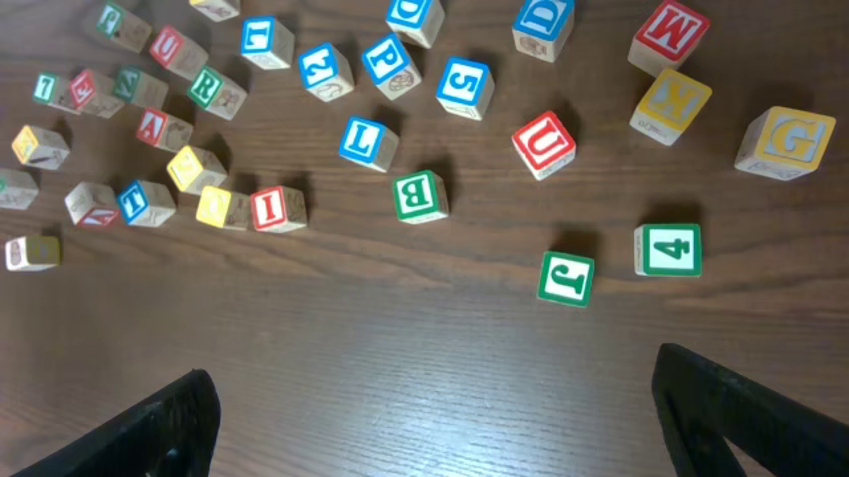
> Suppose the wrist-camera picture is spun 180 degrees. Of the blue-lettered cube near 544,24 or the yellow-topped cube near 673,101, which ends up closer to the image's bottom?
The blue-lettered cube.
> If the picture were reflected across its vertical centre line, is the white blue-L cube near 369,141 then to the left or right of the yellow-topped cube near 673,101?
Right.
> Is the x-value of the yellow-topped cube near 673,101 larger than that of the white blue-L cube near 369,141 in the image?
Yes.
